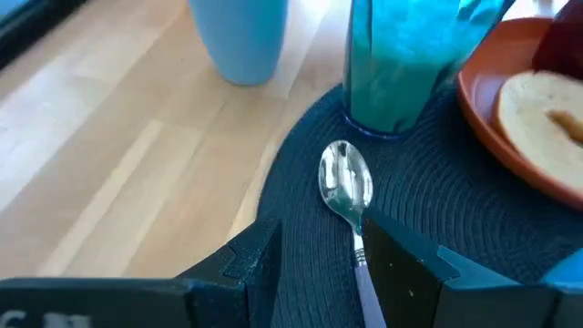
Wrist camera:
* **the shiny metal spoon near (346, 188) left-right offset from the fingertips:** right: 2.3 cm
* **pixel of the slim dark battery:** not in this picture
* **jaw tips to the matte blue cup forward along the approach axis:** 12.8 cm
